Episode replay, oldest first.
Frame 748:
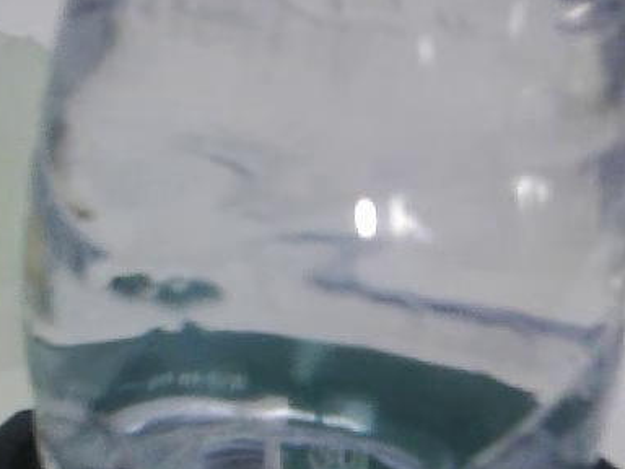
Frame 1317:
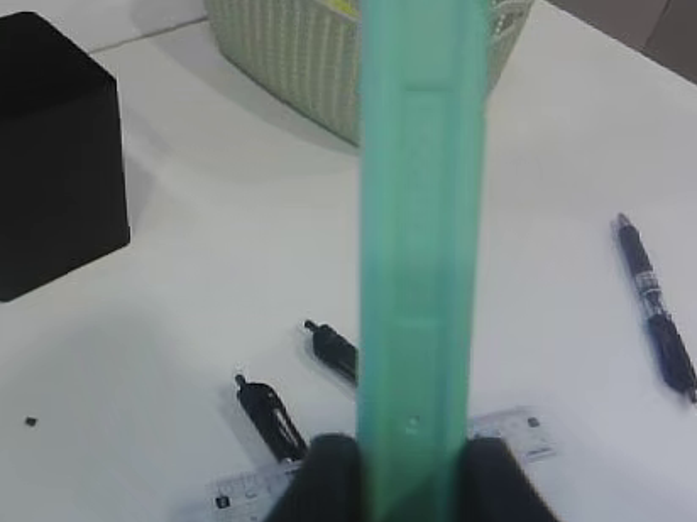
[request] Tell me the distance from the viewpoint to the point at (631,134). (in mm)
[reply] approx. 593 mm
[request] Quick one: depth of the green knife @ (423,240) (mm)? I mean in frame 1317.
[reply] approx. 101 mm
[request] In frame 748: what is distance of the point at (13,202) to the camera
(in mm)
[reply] approx. 240 mm
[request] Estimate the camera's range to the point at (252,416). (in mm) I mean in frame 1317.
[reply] approx. 380 mm
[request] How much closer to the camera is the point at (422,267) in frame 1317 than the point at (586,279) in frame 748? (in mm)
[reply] 174 mm
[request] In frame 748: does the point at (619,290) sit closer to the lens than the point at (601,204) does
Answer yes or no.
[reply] yes
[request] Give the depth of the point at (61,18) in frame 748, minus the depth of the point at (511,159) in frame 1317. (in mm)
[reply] -157 mm
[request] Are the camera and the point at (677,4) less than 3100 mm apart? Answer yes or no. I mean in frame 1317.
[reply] yes
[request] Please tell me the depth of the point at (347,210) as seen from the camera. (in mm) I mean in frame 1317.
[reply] approx. 499 mm
